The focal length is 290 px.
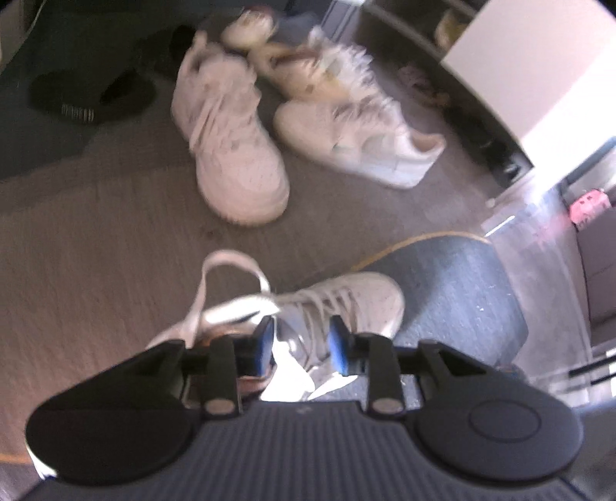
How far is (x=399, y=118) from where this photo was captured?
0.40 m

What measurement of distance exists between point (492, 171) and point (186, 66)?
0.88 meters

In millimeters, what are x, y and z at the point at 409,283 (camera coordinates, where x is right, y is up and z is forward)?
(141, -37, 375)

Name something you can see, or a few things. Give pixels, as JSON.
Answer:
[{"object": "white lace-up sneaker", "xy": [346, 304]}]

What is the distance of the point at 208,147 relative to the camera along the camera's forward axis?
0.28 meters

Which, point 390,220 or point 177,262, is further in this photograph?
point 390,220

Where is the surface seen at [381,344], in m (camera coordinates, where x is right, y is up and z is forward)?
(0.027, -0.031, 0.098)

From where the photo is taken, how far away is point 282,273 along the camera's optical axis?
0.31 metres

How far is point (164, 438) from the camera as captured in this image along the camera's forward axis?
43mm

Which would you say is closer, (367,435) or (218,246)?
(367,435)

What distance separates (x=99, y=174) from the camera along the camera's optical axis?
286 millimetres

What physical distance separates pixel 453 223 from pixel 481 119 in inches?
19.75

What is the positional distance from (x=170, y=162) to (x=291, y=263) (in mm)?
207

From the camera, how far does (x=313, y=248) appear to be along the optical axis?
342mm

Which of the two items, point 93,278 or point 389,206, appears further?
point 389,206

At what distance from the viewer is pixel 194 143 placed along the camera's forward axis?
291mm

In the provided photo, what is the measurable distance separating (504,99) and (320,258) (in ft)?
2.04

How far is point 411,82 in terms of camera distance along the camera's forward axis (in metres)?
0.77
